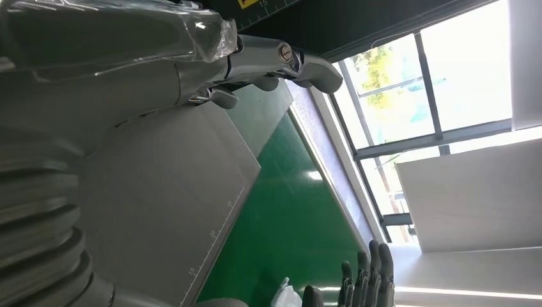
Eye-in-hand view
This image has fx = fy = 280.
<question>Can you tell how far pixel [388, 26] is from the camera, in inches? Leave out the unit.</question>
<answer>6.7</answer>
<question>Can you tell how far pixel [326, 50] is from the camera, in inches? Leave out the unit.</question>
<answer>7.6</answer>
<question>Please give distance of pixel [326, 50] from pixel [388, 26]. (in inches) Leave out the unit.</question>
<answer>1.6</answer>
